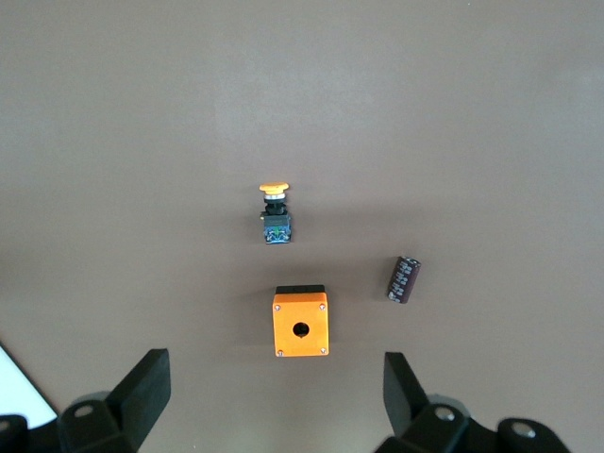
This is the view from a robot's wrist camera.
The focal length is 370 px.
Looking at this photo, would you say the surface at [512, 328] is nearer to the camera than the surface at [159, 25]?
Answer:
nope
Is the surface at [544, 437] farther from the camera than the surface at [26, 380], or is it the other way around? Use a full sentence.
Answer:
Between the surface at [26, 380] and the surface at [544, 437], the one that lies farther from the camera is the surface at [26, 380].
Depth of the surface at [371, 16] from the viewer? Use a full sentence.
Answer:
Looking through the camera, the surface at [371, 16] is about 45.7 cm away.
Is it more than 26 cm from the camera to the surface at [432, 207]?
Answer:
yep
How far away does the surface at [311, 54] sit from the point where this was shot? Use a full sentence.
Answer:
The surface at [311, 54] has a depth from the camera of 46.7 cm.
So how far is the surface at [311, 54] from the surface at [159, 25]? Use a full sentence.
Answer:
The straight-line distance between the surface at [311, 54] and the surface at [159, 25] is 19.6 cm.
